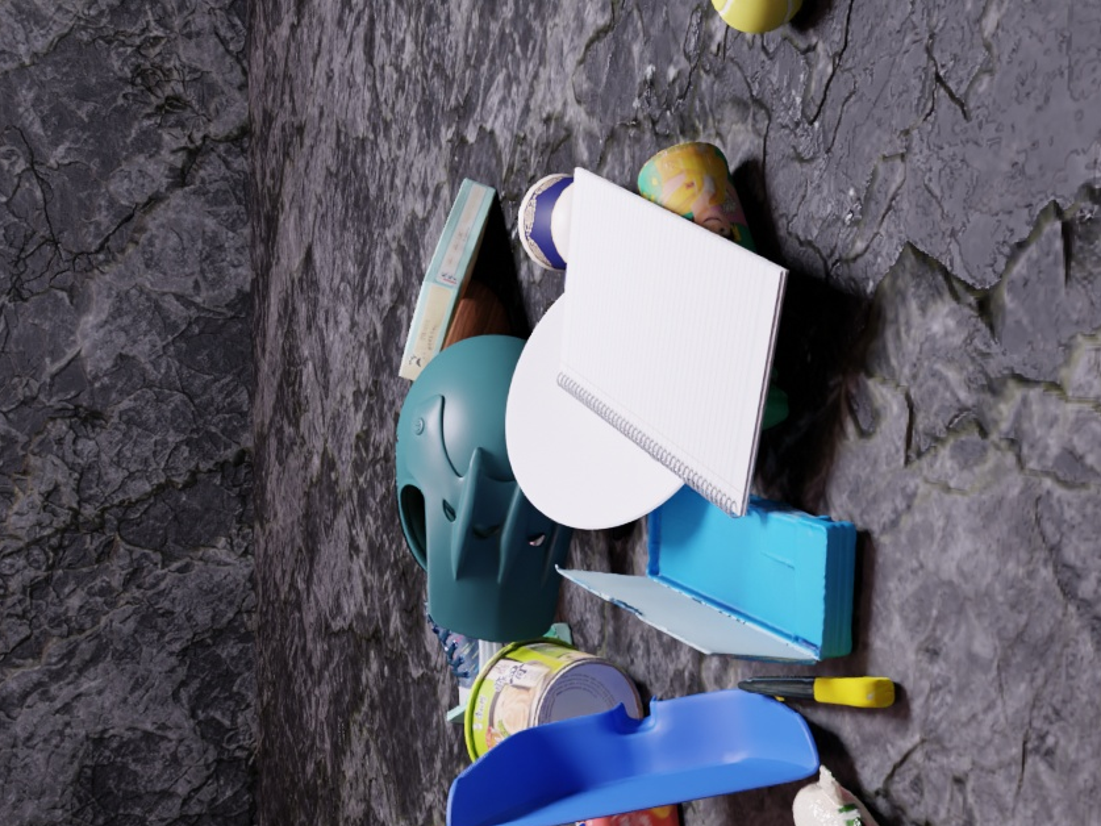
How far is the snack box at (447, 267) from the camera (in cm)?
133.3
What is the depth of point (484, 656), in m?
1.206
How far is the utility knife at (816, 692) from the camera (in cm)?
81.3
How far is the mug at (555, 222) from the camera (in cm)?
104.6
